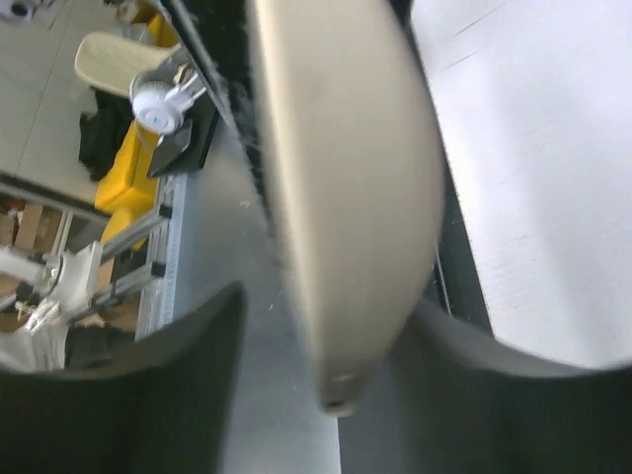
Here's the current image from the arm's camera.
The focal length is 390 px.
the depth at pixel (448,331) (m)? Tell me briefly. Along the camera's viewing axis, pixel (448,331) is 0.092 metres out.
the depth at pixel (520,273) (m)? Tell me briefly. Along the camera's viewing axis, pixel (520,273) is 0.321 metres out.
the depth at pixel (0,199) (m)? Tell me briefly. Along the camera's viewing axis, pixel (0,199) is 2.208 metres out.
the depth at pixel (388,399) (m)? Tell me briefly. Along the camera's viewing axis, pixel (388,399) is 0.357 metres out.
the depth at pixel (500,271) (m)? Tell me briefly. Along the camera's viewing axis, pixel (500,271) is 0.333 metres out.
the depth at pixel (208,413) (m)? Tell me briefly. Along the camera's viewing axis, pixel (208,413) is 0.098 metres out.
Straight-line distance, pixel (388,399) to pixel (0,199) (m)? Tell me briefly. The distance of pixel (388,399) from pixel (0,199) is about 2.681 metres.
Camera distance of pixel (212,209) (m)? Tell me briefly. Seen from the camera, pixel (212,209) lies at a depth of 0.670 metres.
